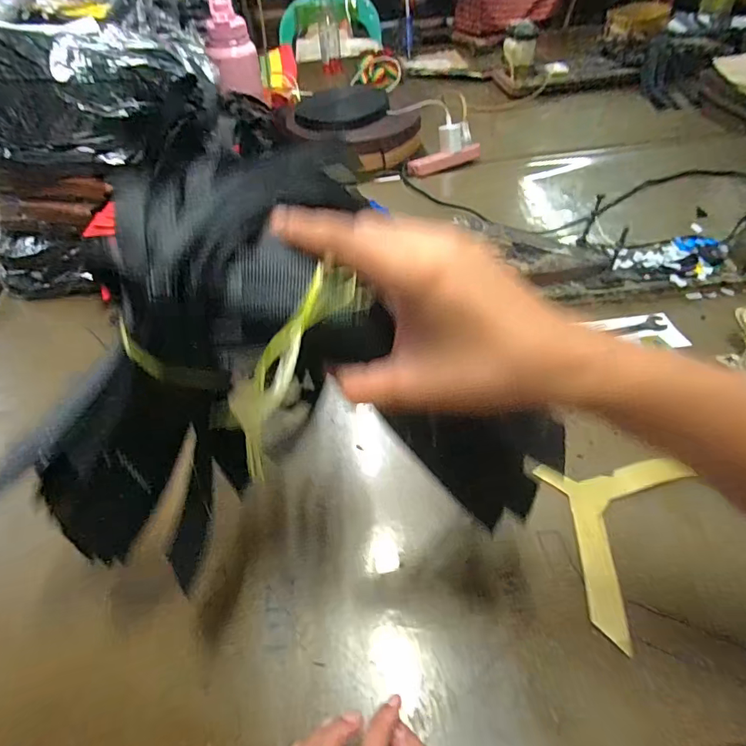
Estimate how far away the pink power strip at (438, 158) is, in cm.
84.5
